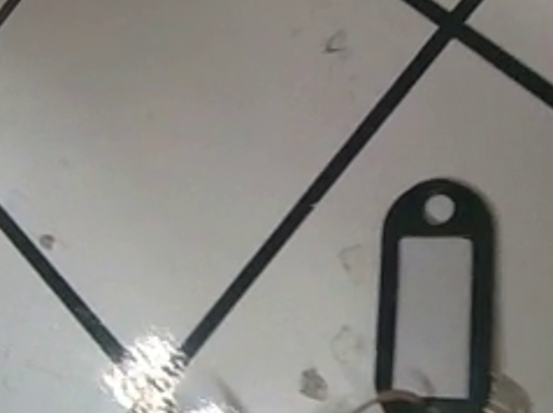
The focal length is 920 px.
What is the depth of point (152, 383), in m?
0.195
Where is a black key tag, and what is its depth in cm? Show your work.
Location: (435, 335)
Opposite edges: (380, 306), (494, 311)
Span in the image = sqrt((494 - 380)^2 + (311 - 306)^2) = 114 px
True span: about 2.2 cm
Depth = focal length * true span / span in the image = 920 * 2.2 / 114 = 17.8 cm
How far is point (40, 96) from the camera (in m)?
0.224
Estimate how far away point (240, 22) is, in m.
0.208
